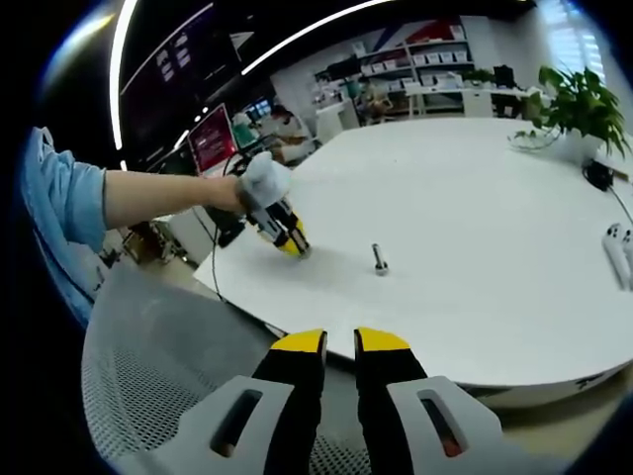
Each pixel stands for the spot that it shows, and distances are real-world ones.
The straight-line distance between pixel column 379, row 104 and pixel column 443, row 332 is 472.9 cm.
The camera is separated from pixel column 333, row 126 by 275.5 cm.
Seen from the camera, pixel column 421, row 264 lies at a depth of 31.4 cm.
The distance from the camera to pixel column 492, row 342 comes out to 17.7 cm.
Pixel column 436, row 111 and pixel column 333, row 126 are 229.9 cm apart.
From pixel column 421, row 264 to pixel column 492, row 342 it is 17.1 cm.
